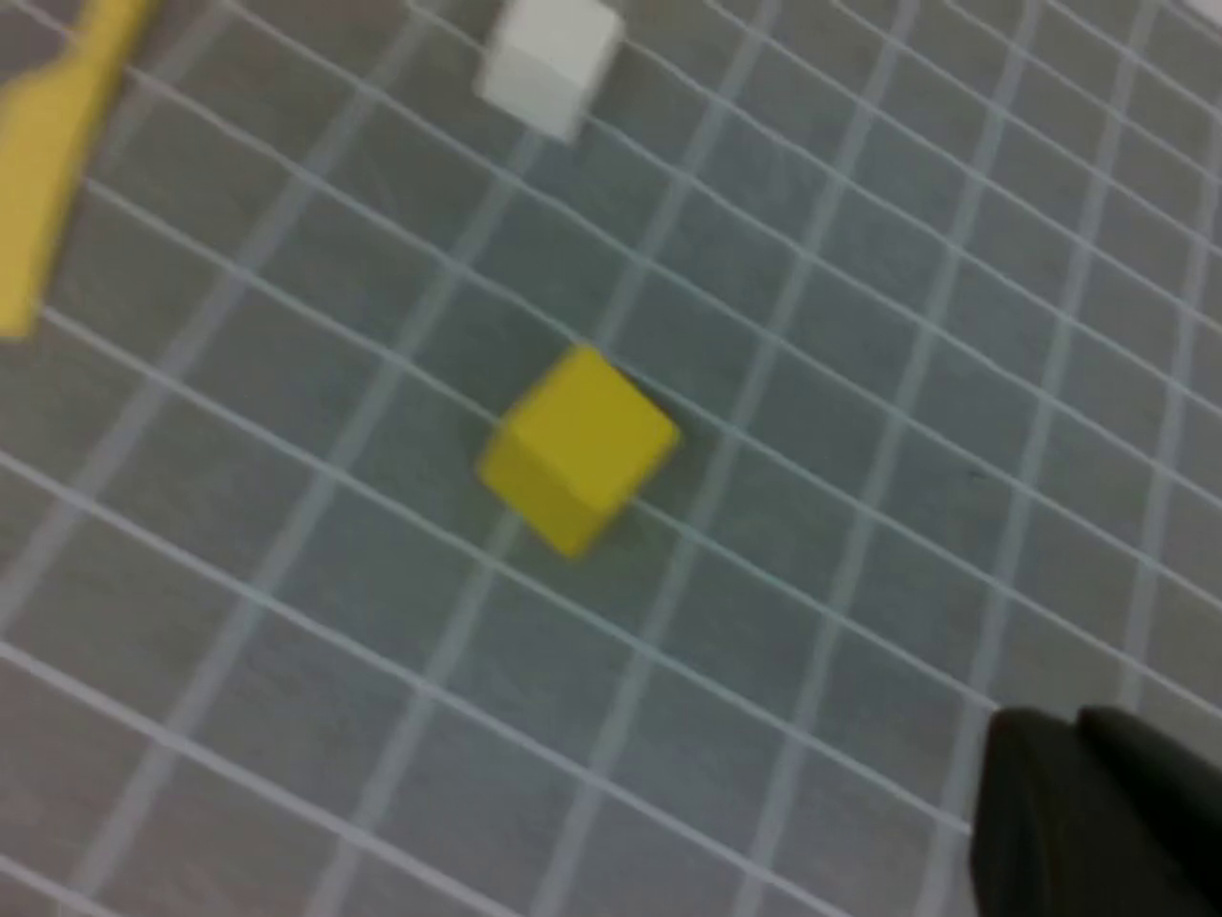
**Question:** Can I get the width of the yellow cube?
1. 2.8 cm
2. 4.7 cm
**Answer:** 2. 4.7 cm

**Question:** If I'm looking through this camera, how far away is the yellow cube?
1. 29.5 cm
2. 45.5 cm
**Answer:** 1. 29.5 cm

